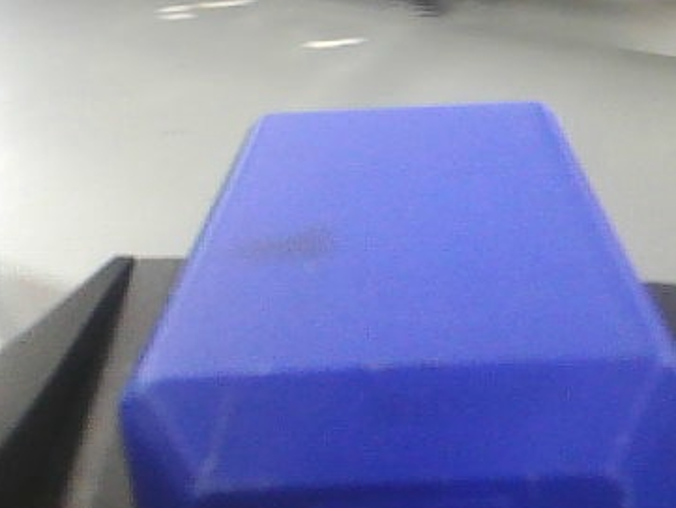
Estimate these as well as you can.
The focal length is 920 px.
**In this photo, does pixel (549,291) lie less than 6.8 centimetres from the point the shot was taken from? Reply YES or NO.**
NO

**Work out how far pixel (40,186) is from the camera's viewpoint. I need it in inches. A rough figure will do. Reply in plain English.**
Pixel (40,186) has a depth from the camera of 89 inches.

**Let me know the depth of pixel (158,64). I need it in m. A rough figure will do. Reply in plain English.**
Pixel (158,64) appears at a camera distance of 2.82 metres.

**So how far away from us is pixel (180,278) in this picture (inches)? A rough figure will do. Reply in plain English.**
Pixel (180,278) lies at roughly 4 inches from the camera.

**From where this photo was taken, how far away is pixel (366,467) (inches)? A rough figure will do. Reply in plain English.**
Along the camera's viewing axis, pixel (366,467) is 3 inches out.

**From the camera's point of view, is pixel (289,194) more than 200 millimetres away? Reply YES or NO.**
NO

